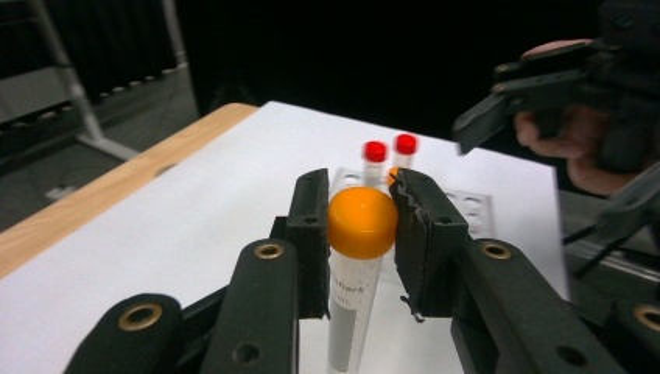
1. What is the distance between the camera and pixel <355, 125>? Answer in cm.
59 centimeters
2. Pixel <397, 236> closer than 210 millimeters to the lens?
yes
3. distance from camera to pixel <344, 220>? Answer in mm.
89 millimeters
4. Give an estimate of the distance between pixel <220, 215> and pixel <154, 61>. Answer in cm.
236 centimeters
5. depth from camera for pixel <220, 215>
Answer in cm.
40 centimeters
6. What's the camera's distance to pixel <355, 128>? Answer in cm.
58 centimeters
